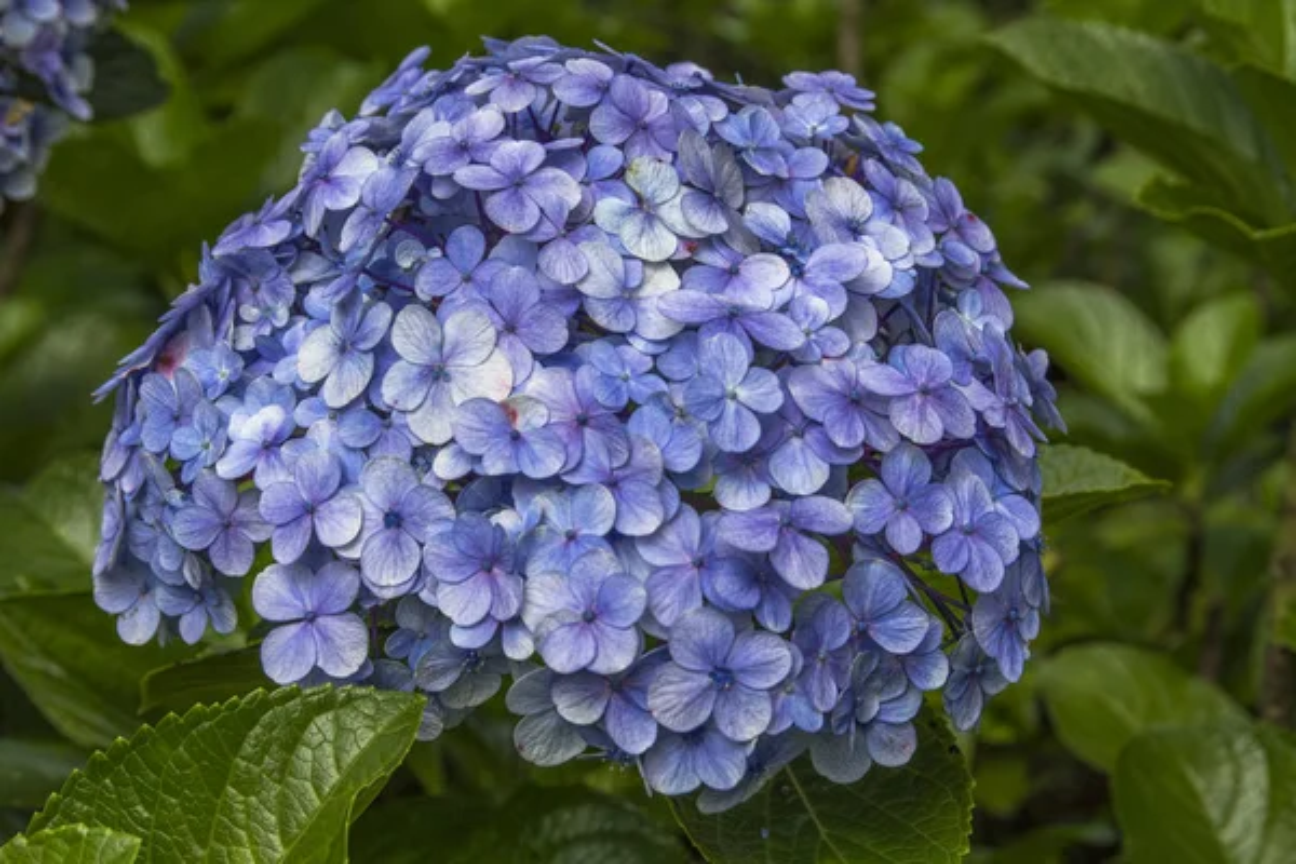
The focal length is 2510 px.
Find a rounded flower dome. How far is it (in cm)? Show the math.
Location: (601, 422)
Endpoints: (109, 383), (1035, 461)
Apparent size = sqrt((1035 - 109)^2 + (461 - 383)^2) = 929 px
Real size: about 19.0 cm
Distance = focal length * real size / apparent size = 2510 * 19.0 / 929 = 51.3 cm
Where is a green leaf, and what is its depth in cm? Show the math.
Location: (1158, 104)
Endpoints: (1020, 22), (1284, 184)
Apparent size = sqrt((1284 - 1020)^2 + (184 - 22)^2) = 310 px
Real size: about 8.5 cm
Distance = focal length * real size / apparent size = 2510 * 8.5 / 310 = 68.8 cm
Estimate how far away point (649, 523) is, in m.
0.49
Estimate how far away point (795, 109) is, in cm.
55.7
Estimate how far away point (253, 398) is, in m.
0.52
